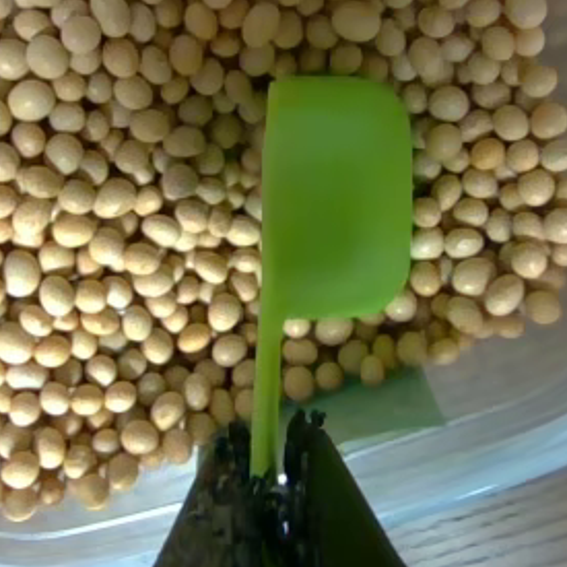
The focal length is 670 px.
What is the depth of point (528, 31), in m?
0.113
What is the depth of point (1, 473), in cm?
12.3
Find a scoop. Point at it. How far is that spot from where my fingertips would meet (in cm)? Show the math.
Where the fingertips would meet: at (254, 497), depth ≈ 9.5 cm
Scoop: at (337, 149), depth ≈ 10.2 cm
Forward = object depth - fingertip depth = 10.2 - 9.5 = 0.7 cm
Right of the fingertips ≈ 1.3 cm
Down from the fingertips ≈ -5.0 cm
Straight-line distance = √(forward² + right² + down²) = √(0.7² + 1.3² + (-5.0)²) = 5.2 cm
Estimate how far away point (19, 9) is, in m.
0.111
